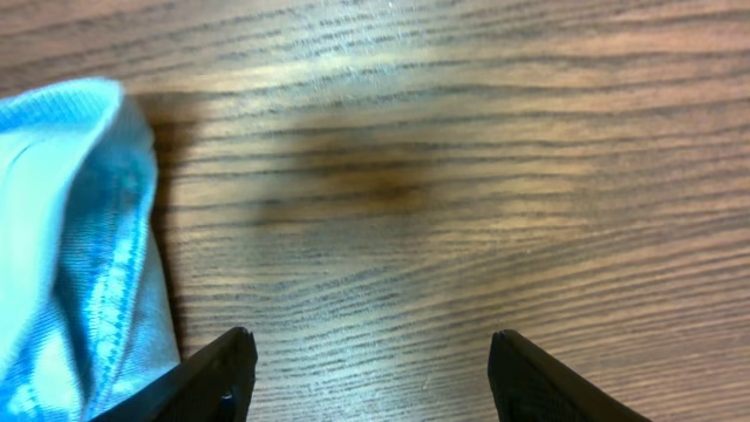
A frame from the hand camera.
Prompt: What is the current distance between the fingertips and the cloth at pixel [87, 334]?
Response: approx. 9.0 cm

